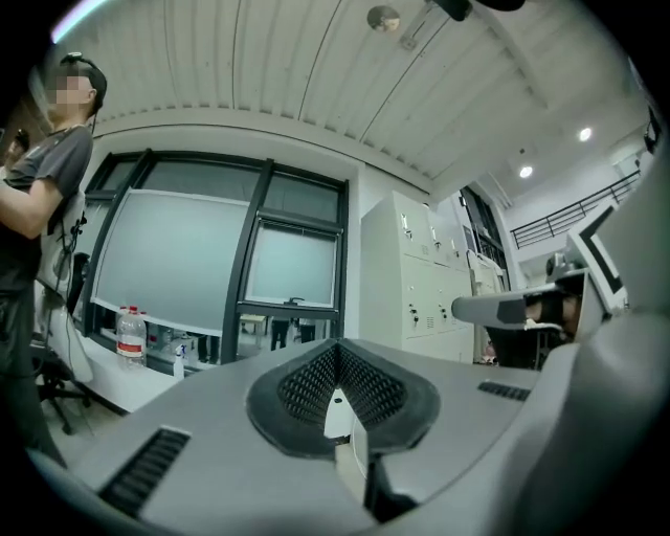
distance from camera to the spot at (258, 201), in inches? ~50.8 in
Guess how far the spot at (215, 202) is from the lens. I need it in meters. ~1.226 m
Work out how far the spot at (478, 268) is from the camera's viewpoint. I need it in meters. ~1.702 m
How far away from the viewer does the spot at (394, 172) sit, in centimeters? ~172.0 cm
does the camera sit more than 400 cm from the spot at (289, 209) no
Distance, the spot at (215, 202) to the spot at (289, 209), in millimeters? ~744 mm
